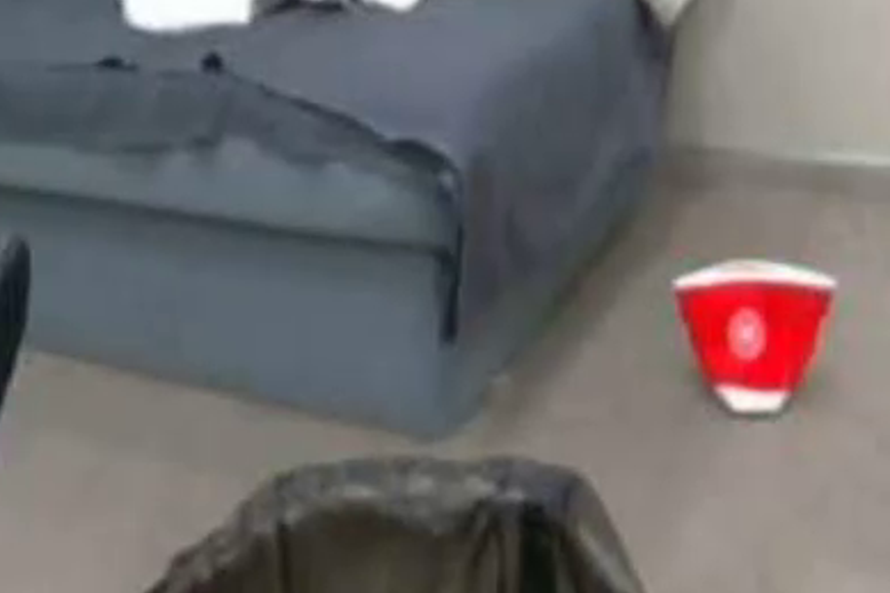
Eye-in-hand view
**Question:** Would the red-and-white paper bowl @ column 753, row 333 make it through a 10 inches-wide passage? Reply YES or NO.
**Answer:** YES

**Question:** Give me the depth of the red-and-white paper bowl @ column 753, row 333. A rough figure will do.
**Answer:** 112 centimeters, roughly.

